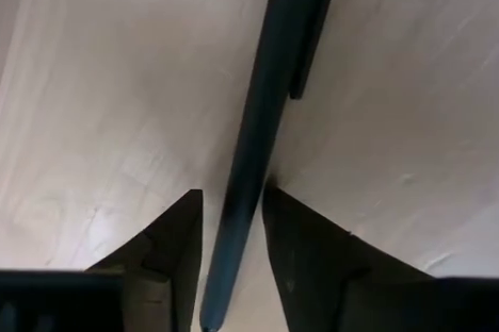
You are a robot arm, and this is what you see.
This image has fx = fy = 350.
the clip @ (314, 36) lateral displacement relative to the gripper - 1.5 centimetres right
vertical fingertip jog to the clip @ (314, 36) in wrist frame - 5.2 centimetres up
